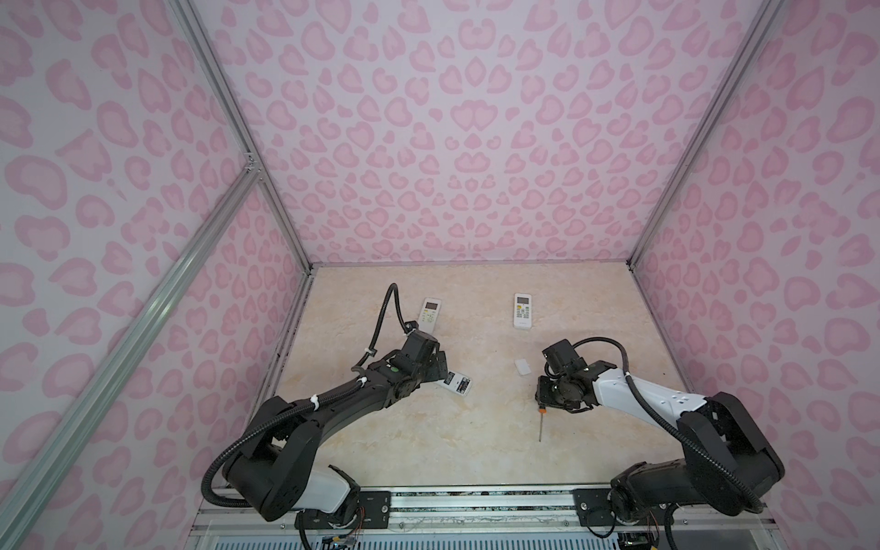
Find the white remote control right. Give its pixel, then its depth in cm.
(523, 316), 106.9 cm
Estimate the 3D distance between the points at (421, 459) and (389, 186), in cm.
75.6
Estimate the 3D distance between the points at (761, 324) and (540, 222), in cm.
62.8
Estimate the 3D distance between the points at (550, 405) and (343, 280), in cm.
78.0
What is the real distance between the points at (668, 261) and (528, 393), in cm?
63.5
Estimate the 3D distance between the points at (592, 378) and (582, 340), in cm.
21.5
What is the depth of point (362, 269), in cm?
122.3
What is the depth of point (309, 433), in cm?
43.6
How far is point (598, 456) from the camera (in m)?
0.83
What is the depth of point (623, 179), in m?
1.03
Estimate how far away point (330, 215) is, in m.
1.10
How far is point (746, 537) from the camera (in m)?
0.72
